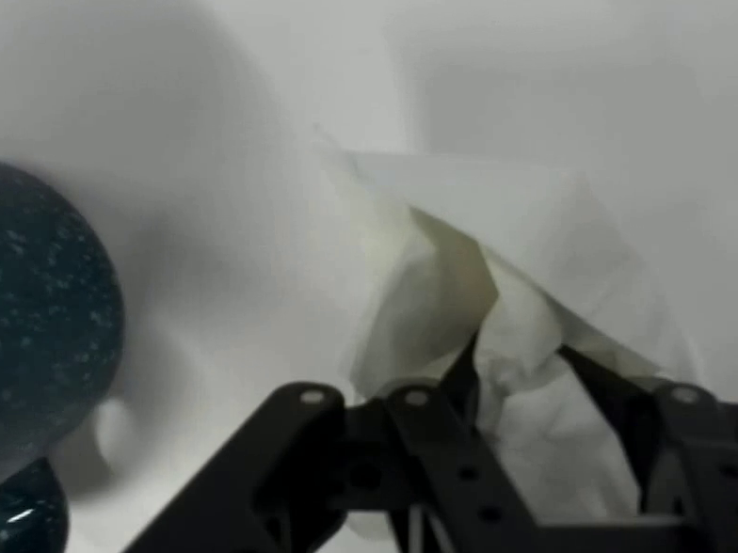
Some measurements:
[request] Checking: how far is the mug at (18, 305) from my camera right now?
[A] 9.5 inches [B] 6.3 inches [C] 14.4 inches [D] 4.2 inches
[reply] B
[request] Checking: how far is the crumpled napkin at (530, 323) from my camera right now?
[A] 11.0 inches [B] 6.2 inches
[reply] B
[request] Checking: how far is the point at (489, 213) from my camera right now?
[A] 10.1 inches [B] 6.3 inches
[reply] B
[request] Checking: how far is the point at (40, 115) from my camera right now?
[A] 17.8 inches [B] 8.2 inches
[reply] B
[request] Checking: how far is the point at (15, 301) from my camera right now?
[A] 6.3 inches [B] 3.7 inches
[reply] A
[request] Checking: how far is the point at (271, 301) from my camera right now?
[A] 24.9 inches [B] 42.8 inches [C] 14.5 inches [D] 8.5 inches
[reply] D
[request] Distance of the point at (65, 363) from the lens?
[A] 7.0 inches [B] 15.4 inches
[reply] A
